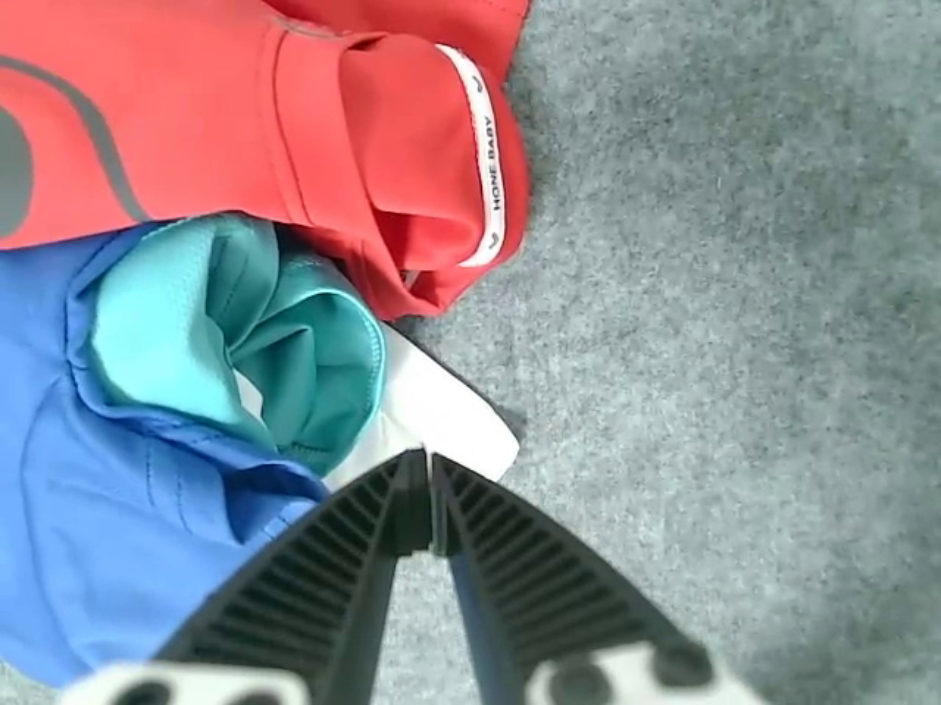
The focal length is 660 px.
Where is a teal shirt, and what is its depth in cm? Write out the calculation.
Position in the image: (237, 338)
Endpoints: (101, 278), (383, 385)
Size in pixels = sqrt((383 - 101)^2 + (385 - 278)^2) = 302 px
Actual size ≈ 8.6 cm
Depth = focal length * actual size / size in pixels = 660 * 8.6 / 302 = 18.8 cm
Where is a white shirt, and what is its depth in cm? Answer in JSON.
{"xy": [434, 419], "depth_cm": 25.5}
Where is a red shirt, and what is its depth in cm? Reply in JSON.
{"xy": [296, 132], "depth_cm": 15.7}
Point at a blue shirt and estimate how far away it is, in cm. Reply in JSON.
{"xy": [103, 501], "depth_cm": 16.7}
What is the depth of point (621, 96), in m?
0.230
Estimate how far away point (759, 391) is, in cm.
23.9
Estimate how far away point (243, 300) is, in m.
0.190
